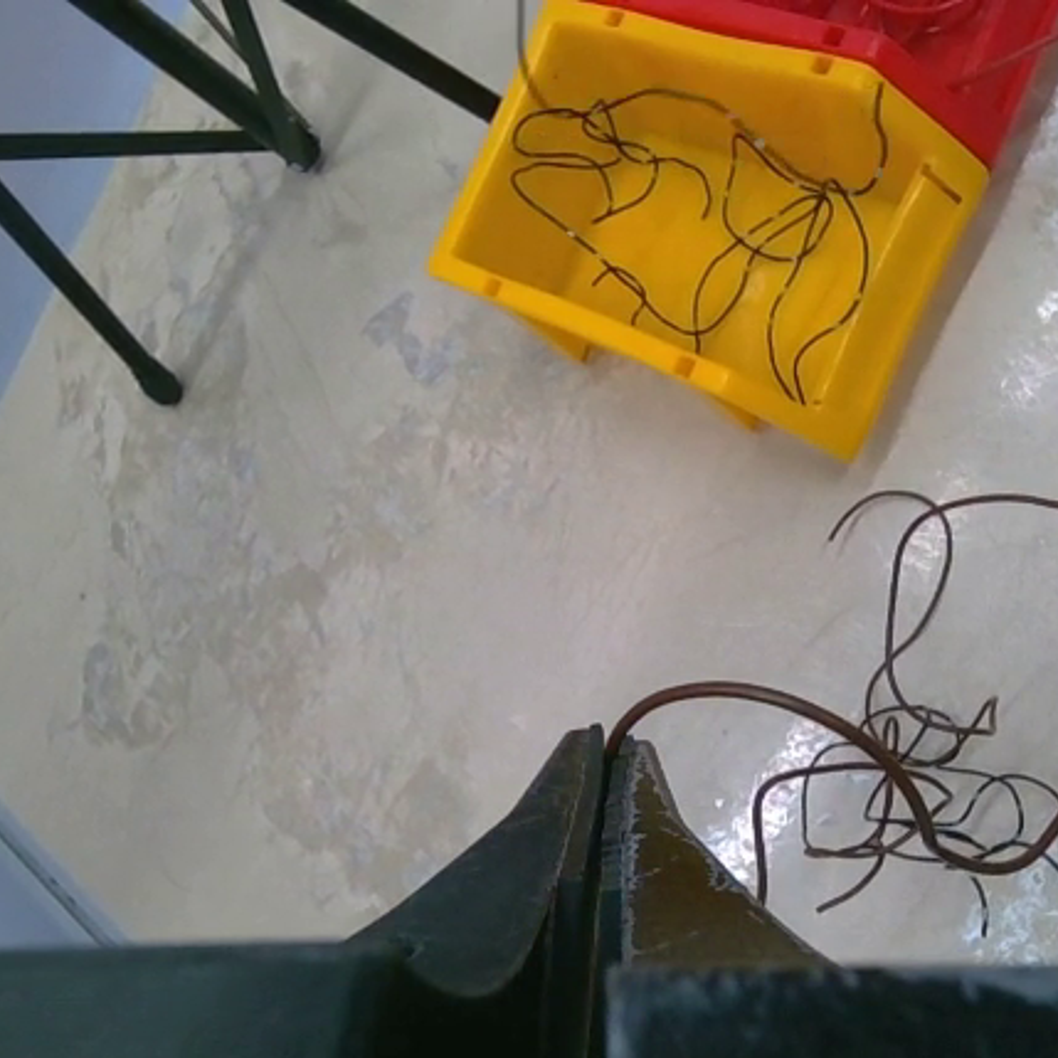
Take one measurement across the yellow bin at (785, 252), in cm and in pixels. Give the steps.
Real size ≈ 18.0 cm
Opposite edges: (501, 109), (922, 303)
Apparent size = √((922 − 501)² + (303 − 109)²) = 464 px
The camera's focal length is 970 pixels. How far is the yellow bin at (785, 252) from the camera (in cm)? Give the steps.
Distance from the camera = focal length × real size ÷ apparent size = 970 × 18.0 ÷ 464 = 37.6 cm
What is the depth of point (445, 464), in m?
0.462
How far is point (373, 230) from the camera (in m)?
0.493
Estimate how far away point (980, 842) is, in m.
0.358
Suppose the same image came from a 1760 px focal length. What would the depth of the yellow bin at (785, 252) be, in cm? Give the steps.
Distance from the camera = focal length × real size ÷ apparent size = 1760 × 18.0 ÷ 464 = 68.3 cm
